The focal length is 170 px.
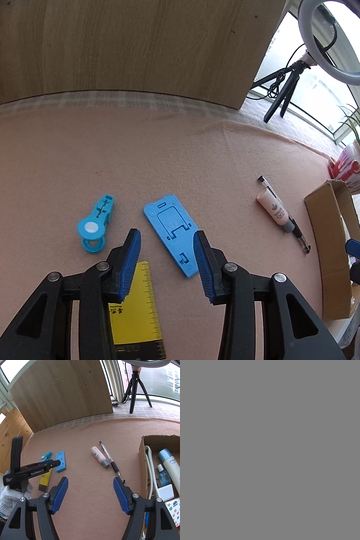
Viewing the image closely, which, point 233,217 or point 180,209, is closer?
point 180,209

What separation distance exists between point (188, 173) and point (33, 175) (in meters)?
0.177

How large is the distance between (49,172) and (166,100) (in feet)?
0.682

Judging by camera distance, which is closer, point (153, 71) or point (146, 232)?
point (146, 232)

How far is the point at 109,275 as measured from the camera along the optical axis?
68 millimetres

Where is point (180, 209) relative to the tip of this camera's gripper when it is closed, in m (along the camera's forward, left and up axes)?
(0.033, -0.010, 0.013)

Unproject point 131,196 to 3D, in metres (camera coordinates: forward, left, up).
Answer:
(0.158, 0.046, -0.016)

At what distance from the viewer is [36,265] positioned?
0.093 metres

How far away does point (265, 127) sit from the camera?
335 mm

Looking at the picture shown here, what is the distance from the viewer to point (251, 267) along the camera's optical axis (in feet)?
0.522

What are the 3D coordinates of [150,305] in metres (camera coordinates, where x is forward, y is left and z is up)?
(0.111, 0.022, -0.103)

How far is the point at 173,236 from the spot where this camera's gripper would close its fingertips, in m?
0.019

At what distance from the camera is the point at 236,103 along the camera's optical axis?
31.5 centimetres

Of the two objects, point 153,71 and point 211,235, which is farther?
point 153,71

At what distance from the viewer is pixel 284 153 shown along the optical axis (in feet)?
0.995

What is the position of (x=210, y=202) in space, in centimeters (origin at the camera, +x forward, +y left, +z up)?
(18.4, -3.4, -2.4)

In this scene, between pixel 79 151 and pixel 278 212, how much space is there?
9.85 inches

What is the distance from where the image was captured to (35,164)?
13.7cm

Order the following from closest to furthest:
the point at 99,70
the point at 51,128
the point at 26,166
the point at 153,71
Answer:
the point at 26,166, the point at 51,128, the point at 99,70, the point at 153,71

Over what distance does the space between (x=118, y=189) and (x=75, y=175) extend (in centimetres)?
4.8

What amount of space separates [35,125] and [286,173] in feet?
1.340

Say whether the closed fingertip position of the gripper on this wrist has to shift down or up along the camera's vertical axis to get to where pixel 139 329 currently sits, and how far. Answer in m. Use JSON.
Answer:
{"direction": "down", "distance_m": 0.080}

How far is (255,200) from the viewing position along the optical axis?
0.208 metres

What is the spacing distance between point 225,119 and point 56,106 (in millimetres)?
270

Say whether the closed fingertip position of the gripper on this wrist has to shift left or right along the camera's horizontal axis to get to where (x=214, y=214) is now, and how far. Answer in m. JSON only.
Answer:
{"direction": "right", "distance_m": 0.048}

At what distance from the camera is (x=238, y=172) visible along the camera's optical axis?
0.222 meters

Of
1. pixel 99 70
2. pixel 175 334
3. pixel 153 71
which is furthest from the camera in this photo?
pixel 153 71
